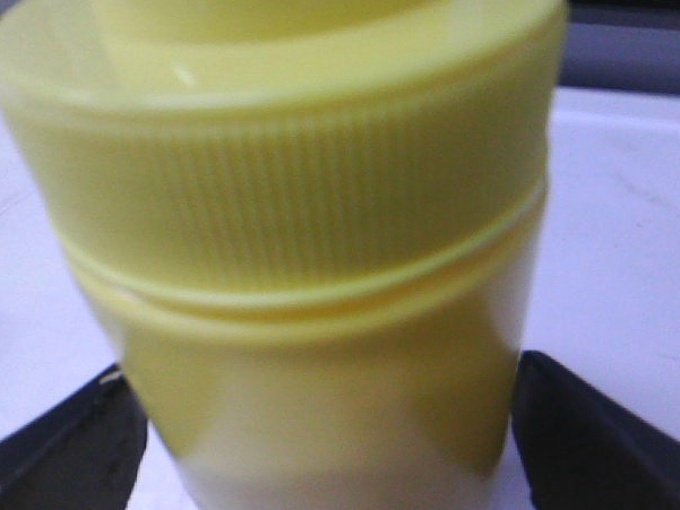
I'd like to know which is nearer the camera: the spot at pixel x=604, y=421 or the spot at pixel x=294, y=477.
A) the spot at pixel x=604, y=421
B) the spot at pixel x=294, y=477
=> A) the spot at pixel x=604, y=421
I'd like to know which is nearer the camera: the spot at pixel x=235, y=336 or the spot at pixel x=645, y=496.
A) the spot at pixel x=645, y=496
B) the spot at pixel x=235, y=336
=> A) the spot at pixel x=645, y=496
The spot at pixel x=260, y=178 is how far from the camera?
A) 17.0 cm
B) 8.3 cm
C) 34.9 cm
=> A) 17.0 cm
